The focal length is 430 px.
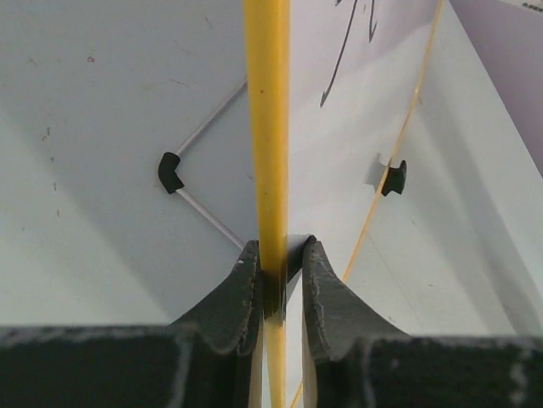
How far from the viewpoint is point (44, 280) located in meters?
0.219

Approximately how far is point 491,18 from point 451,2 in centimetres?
6.9

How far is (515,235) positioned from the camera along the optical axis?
1.782 ft

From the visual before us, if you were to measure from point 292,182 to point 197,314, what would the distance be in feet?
0.122

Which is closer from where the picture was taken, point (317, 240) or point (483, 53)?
point (317, 240)

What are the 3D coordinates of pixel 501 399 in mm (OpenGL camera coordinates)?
(17, -14, -30)

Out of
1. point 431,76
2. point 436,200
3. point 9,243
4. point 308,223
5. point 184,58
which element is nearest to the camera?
point 308,223

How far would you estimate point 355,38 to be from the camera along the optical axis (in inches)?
4.54

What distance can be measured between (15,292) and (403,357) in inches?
8.82

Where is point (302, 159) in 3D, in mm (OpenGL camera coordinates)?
(8, 11, -106)

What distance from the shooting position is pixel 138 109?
27.7 centimetres

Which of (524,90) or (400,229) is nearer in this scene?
(400,229)

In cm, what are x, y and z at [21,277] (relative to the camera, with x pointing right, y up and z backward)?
(-12.1, -3.6, -21.4)

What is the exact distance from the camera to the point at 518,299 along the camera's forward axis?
50.1 centimetres

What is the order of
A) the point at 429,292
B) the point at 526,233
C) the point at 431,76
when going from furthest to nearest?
the point at 526,233 > the point at 431,76 > the point at 429,292

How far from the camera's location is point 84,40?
0.269 m

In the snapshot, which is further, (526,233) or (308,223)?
(526,233)

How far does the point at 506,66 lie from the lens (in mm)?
668

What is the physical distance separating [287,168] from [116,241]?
0.178 m

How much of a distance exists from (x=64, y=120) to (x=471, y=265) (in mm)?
412

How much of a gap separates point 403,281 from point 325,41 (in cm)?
32.7

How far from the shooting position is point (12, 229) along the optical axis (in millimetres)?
218

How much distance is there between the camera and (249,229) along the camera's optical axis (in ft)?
0.983
